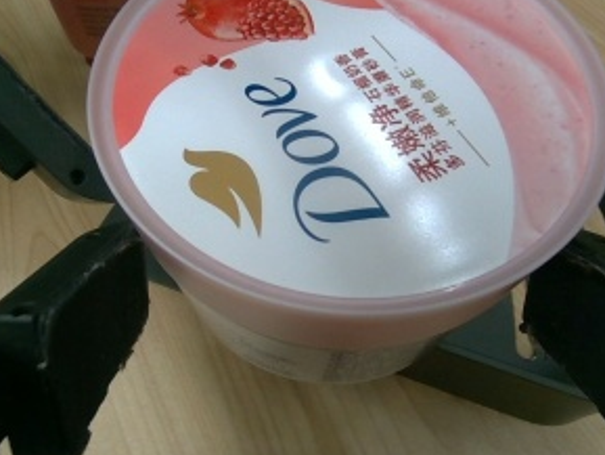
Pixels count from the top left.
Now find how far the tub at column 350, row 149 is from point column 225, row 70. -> 25 mm
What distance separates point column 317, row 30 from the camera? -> 78 mm
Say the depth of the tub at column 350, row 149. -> 69 mm
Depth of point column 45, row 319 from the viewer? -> 57 mm
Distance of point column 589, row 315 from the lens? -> 74 mm
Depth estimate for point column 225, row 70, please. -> 74 mm
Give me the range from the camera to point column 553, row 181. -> 69 mm
